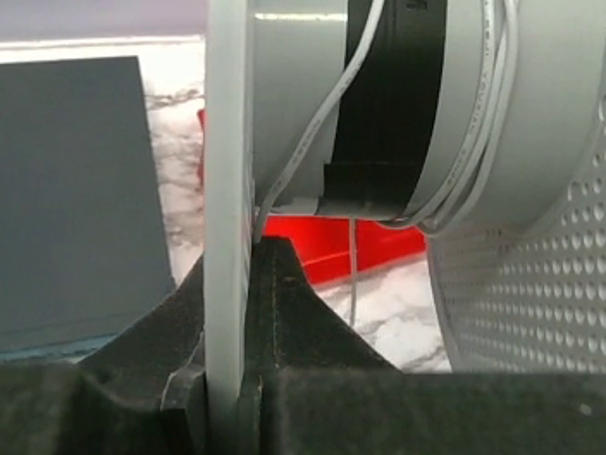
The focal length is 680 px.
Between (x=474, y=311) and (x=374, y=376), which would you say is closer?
(x=374, y=376)

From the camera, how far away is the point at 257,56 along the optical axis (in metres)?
0.115

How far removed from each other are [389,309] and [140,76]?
1.117 ft

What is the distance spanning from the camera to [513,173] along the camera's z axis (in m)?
0.128

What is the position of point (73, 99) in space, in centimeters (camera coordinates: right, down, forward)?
(-22.3, -12.5, 64.0)

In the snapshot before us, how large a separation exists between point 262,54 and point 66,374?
0.287 ft

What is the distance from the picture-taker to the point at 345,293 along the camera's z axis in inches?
26.33

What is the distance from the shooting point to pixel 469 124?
4.82 inches

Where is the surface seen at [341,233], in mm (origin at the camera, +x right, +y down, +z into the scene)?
(37, 5, 663)

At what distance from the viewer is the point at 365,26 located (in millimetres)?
114

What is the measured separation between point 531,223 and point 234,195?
95mm

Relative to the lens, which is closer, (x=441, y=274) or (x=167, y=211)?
(x=441, y=274)

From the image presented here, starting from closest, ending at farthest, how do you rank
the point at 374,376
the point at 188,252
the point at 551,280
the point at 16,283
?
the point at 374,376 < the point at 551,280 < the point at 16,283 < the point at 188,252

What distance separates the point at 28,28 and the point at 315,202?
2.186ft

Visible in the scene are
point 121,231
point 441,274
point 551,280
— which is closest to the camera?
point 551,280

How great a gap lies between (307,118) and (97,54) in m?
0.663

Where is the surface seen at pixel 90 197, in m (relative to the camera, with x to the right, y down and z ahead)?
(-0.192, -0.028, 0.604)

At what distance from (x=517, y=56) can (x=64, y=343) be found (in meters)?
0.506

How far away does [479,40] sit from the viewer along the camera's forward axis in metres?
0.116

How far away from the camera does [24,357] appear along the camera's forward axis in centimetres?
53.9

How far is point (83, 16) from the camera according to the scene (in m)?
0.704

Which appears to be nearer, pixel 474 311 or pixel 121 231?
pixel 474 311

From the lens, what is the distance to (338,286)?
2.201 ft
